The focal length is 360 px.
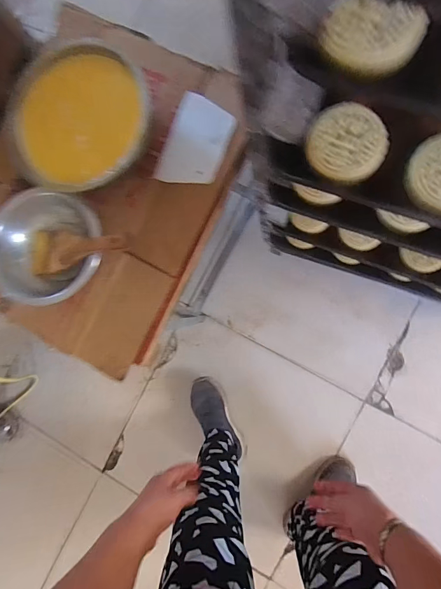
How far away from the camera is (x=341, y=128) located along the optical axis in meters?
0.331

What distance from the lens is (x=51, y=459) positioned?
1.165 metres

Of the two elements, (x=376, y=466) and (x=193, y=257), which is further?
(x=376, y=466)

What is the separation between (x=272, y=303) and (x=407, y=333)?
1.285ft

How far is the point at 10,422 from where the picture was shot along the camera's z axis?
46.40 inches

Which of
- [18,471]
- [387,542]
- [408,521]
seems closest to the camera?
[387,542]

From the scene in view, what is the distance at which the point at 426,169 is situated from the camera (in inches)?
12.62

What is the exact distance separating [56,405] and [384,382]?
1.017m

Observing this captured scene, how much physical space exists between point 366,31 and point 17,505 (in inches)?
59.57

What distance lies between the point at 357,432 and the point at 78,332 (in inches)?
33.33

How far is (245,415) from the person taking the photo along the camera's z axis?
111.2cm

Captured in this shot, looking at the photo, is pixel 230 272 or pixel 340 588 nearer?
pixel 340 588

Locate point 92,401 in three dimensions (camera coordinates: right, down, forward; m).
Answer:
(-0.407, 0.340, 1.143)

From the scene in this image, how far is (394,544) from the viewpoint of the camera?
0.444m

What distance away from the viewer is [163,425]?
115.6 cm

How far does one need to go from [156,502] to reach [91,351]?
25.0cm

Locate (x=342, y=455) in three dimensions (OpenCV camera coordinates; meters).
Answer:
(0.356, 0.469, 1.044)

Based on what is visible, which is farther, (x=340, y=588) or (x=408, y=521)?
(x=408, y=521)

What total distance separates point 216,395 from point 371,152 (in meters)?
0.850

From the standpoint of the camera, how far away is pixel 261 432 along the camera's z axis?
43.39 inches

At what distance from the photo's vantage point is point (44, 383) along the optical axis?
3.808ft

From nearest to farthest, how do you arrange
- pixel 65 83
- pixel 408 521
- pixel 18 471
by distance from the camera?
pixel 65 83, pixel 408 521, pixel 18 471

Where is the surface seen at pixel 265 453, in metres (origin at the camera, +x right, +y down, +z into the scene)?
(0.136, 0.485, 1.094)
